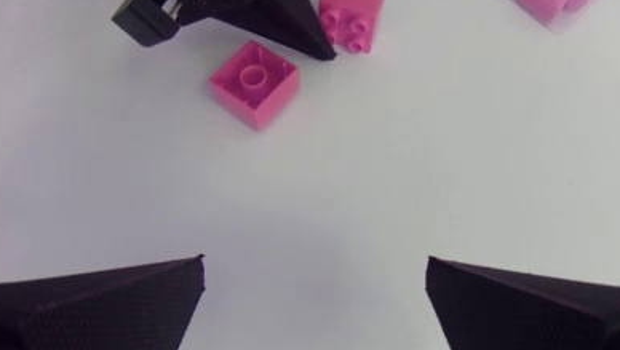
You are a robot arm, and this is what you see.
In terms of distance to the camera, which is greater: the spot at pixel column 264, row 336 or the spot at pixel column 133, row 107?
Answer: the spot at pixel column 133, row 107
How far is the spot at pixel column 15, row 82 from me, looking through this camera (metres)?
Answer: 0.201 meters
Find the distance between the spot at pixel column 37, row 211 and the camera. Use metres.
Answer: 0.168 meters
